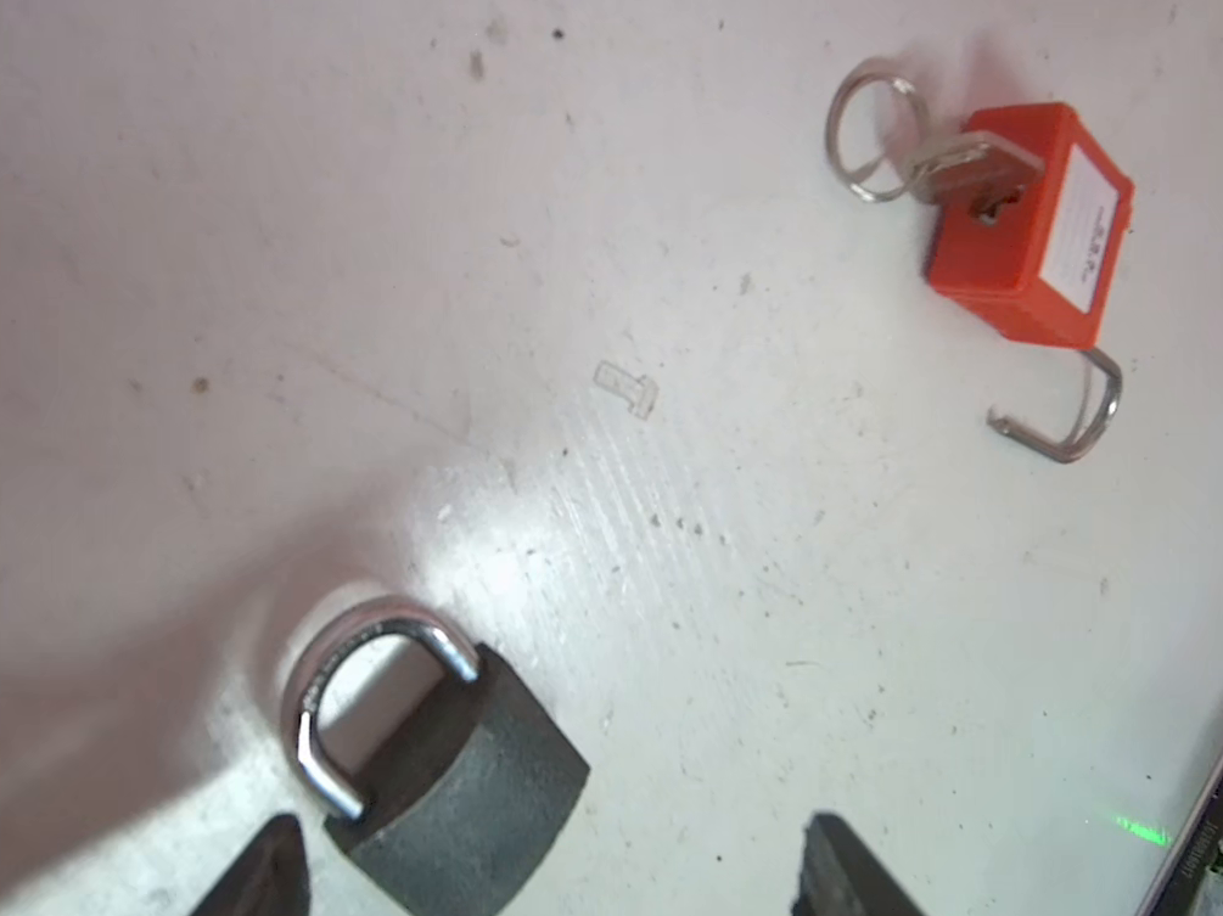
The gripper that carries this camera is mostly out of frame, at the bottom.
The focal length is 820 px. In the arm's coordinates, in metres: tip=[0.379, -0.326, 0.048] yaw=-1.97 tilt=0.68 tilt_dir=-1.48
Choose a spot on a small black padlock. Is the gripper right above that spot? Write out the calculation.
Small black padlock: at (453, 809)
Spot straight below the gripper: (449, 777)
Offset right in the image ≈ 0.001 m
Offset up in the image ≈ -0.004 m
Image right, in the arm's axes = (cos(yaw), sin(yaw)) = (cos(-1.97), sin(-1.97)) = (-0.389, -0.921)
Image up, in the arm's axes = (-sin(yaw), cos(yaw)) = (0.921, -0.389)
Move = offset right × image right + offset up × image up = 0.001 × (-0.389, -0.921) + (-0.004) × (0.921, -0.389) = (-0.004, 0.001) m
Target = tip + move = (0.379, -0.326) + (-0.004, 0.001) = (0.375, -0.325) m
Distance to move = √((-0.004)² + 0.001²) = 0.004 m
Lined up (within 0.02 m)? 0.004 < 0.02, so yes
